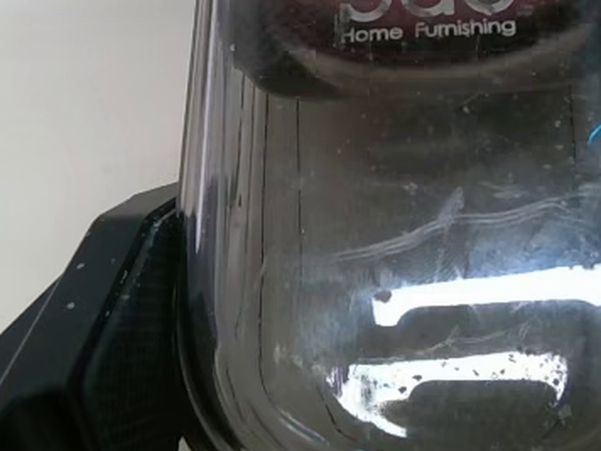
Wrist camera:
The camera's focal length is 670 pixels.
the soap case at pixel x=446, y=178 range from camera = 7.9 cm
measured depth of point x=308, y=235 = 7.9 cm
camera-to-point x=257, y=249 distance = 7.9 cm
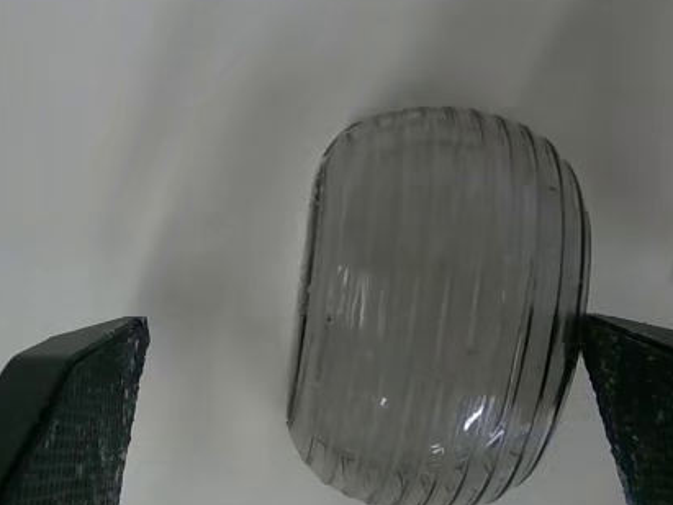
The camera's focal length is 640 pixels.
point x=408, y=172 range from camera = 8.9 cm
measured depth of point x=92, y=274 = 10.9 cm
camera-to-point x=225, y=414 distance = 11.1 cm
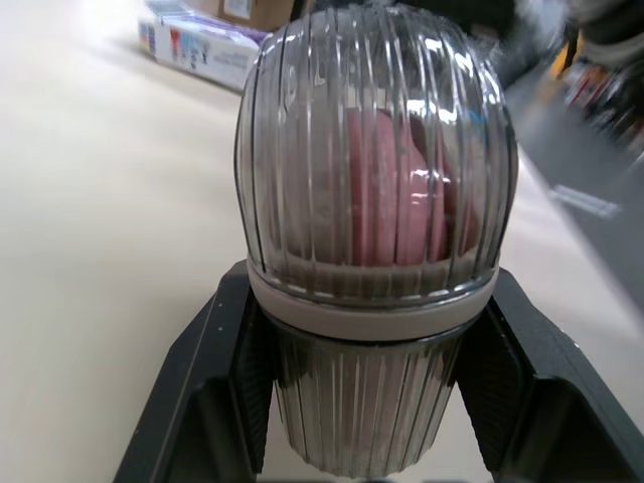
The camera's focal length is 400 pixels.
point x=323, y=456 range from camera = 8.7 cm
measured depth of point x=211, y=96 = 32.7 cm
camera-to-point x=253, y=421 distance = 6.6 cm
